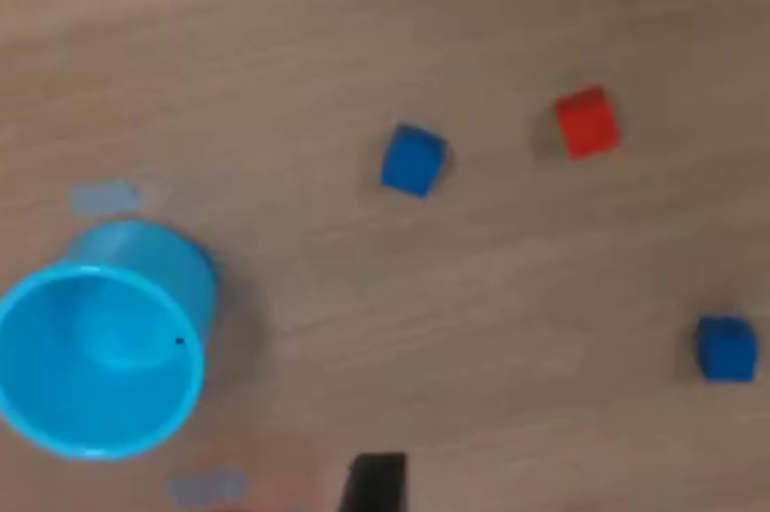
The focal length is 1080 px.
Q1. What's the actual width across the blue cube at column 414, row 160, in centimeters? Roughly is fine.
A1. 3

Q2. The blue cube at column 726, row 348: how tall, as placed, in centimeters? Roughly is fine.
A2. 3

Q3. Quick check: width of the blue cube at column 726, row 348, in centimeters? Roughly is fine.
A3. 3

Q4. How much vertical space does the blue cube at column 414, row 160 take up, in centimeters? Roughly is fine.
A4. 3

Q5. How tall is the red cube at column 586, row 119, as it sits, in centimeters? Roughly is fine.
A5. 3

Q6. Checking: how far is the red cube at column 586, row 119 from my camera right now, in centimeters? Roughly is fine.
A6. 53

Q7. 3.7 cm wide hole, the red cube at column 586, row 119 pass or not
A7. yes

